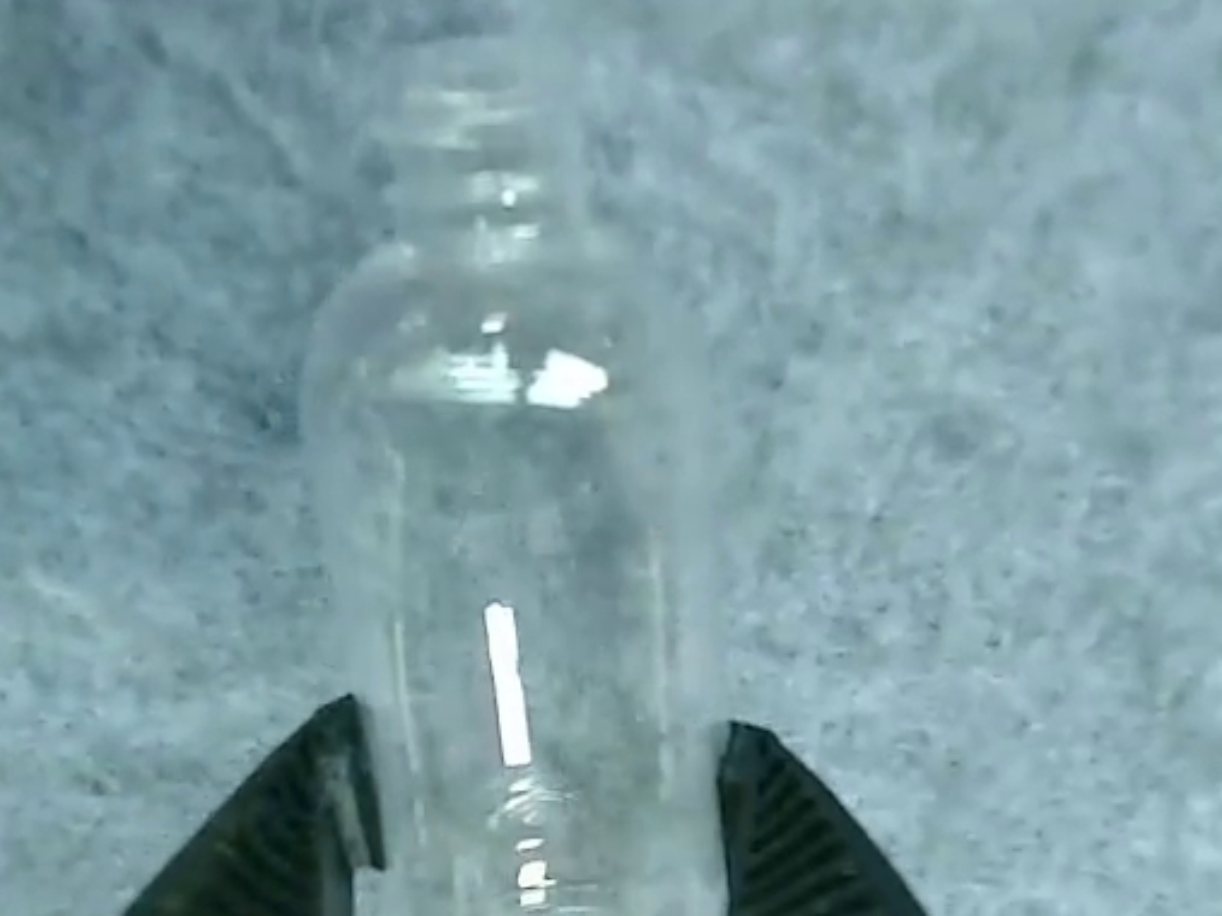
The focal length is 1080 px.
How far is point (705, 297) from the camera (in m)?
0.121
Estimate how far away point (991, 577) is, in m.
0.133
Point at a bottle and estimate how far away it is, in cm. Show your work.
Location: (507, 442)
Edge pixels: (333, 589), (707, 578)
Apparent size = sqrt((707 - 333)^2 + (589 - 578)^2) = 374 px
Real size ≈ 4.5 cm
Depth = focal length * real size / apparent size = 1080 * 4.5 / 374 = 13.0 cm
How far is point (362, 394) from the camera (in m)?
0.119
